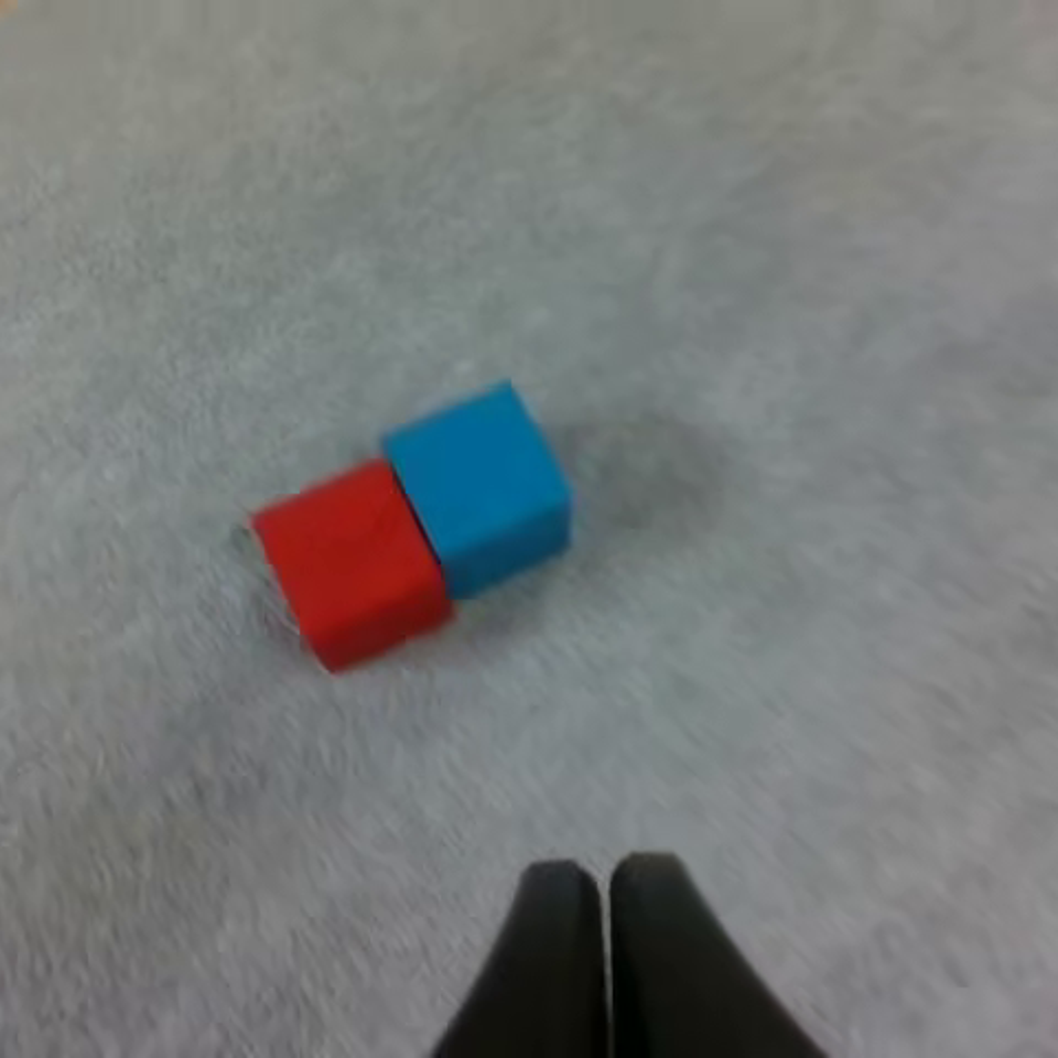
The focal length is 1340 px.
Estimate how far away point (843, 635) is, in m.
0.38
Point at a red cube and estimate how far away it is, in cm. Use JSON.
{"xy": [347, 549], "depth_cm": 35.0}
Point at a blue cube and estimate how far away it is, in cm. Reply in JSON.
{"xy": [483, 483], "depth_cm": 35.4}
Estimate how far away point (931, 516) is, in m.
0.39
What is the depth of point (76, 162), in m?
0.43
